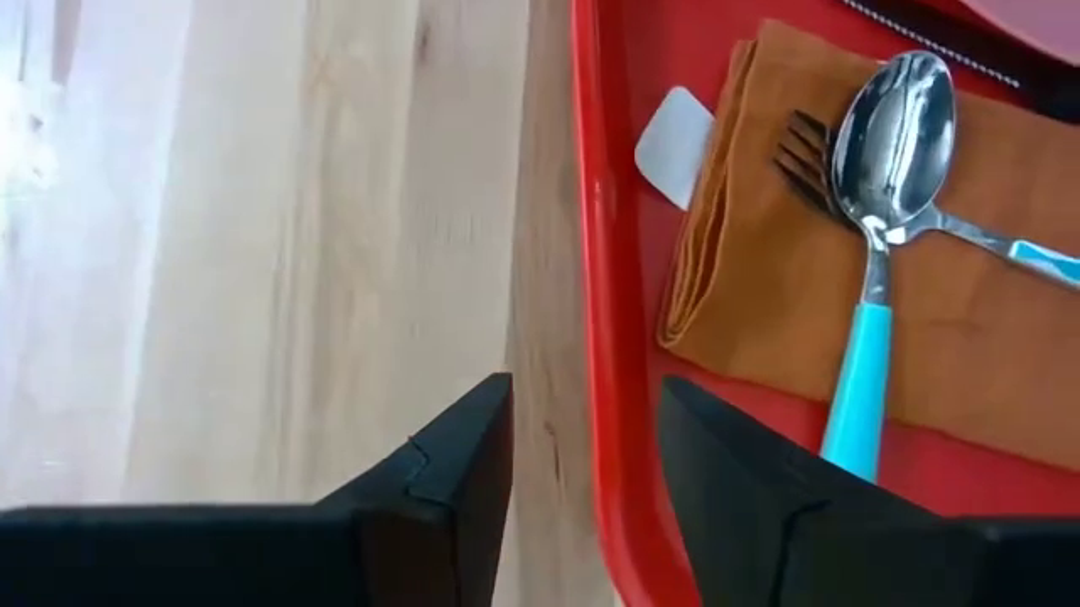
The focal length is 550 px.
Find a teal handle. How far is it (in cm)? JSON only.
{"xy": [856, 415], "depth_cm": 17.9}
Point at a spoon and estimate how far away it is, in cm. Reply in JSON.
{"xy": [898, 128], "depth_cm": 18.2}
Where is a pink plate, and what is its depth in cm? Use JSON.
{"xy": [1040, 27], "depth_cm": 20.3}
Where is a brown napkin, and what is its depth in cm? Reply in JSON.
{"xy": [766, 277], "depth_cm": 18.8}
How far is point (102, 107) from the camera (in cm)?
21.1
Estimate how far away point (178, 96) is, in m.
0.211
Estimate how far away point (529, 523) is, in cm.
19.3
